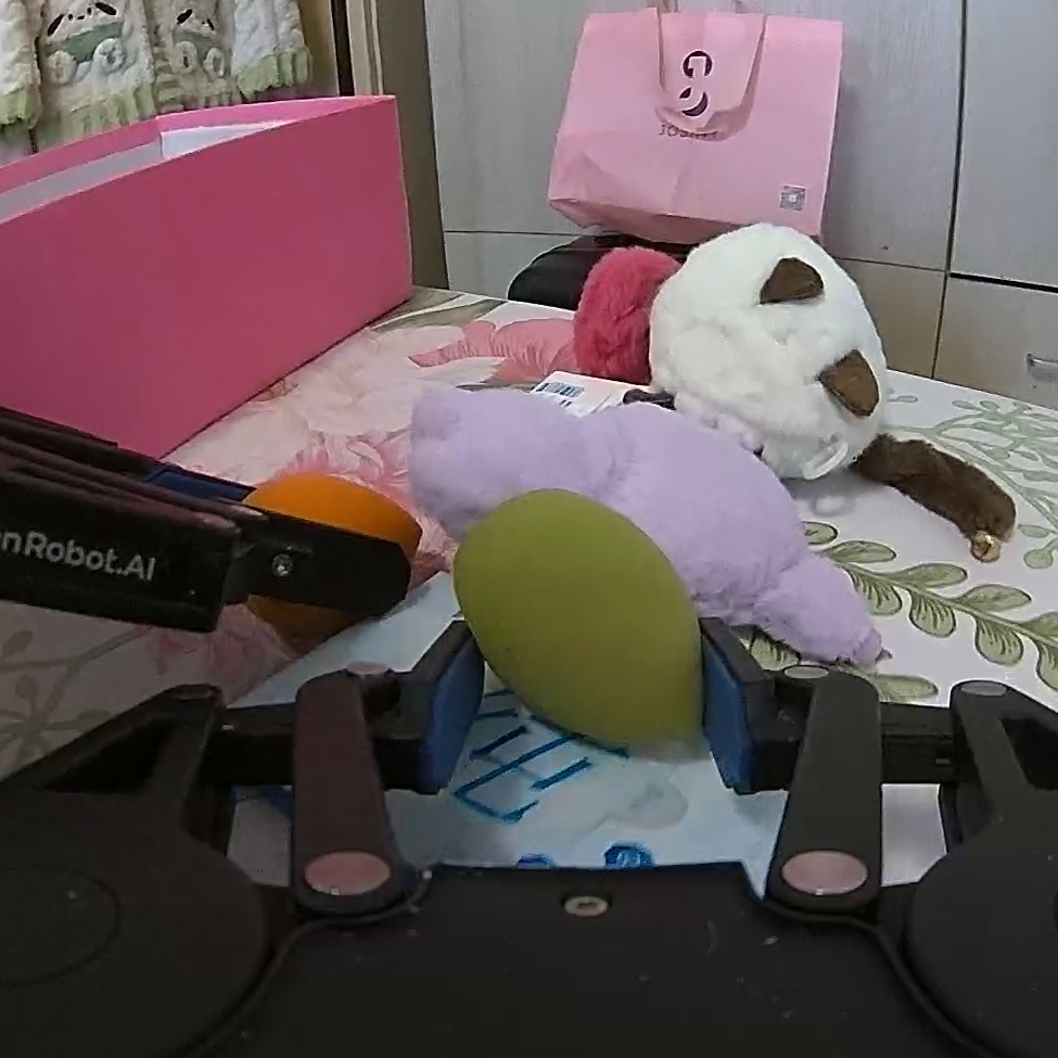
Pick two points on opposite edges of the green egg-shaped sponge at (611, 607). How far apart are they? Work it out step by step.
True span ~ 3.5 cm
Endpoints: (520, 699), (664, 555)
Span in the image = sqrt((664 - 520)**2 + (699 - 555)**2) = 204 px
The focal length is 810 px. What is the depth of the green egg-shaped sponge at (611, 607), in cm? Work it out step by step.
Depth = focal length * true span / span in the image = 810 * 3.5 / 204 = 13.9 cm
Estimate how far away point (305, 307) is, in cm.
34.8
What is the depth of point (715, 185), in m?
0.82
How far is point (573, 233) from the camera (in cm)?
106.6
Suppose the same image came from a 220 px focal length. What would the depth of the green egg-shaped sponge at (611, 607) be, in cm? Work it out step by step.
Depth = focal length * true span / span in the image = 220 * 3.5 / 204 = 3.8 cm
